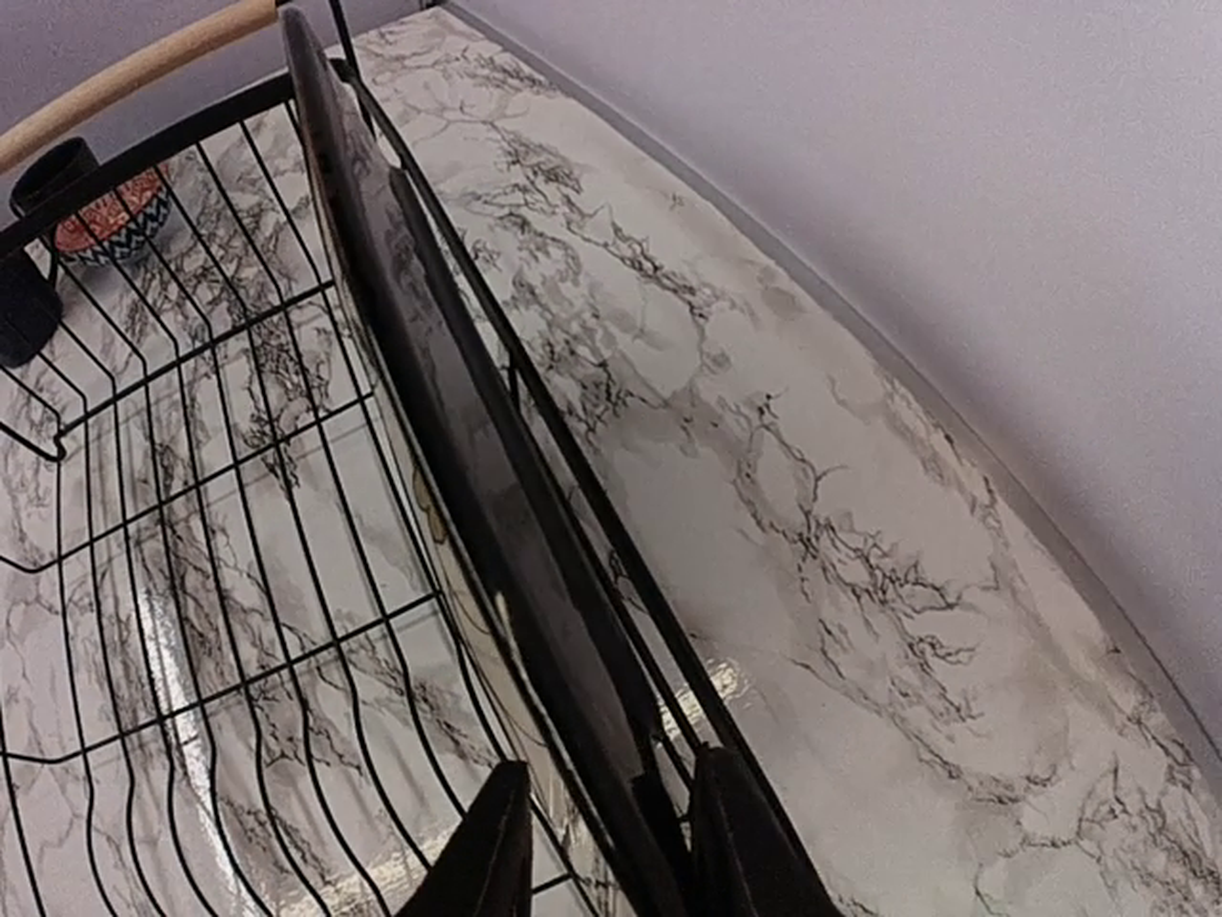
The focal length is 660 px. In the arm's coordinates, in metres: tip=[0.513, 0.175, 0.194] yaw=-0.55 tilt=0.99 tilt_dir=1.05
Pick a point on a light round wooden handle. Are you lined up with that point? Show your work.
Light round wooden handle: at (65, 113)
Spot straight below the gripper: (616, 798)
Gap right in the image: about -0.260 m
Gap up in the image: about 0.254 m
Image right, in the arm's axes = (cos(yaw), sin(yaw)) = (cos(-0.55), sin(-0.55)) = (0.853, -0.523)
Image up, in the arm's axes = (-sin(yaw), cos(yaw)) = (0.523, 0.853)
Move = gap right * image right + gap up * image up = -0.260 * (0.853, -0.523) + 0.254 * (0.523, 0.853) = (-0.089, 0.353) m
New position = tip + move = (0.513, 0.175) + (-0.089, 0.353) = (0.424, 0.528) m
Length of the move = sqrt((-0.089)^2 + 0.353^2) = 0.364 m
Lined up (within 0.02 m)? 0.364 >= 0.02, so no
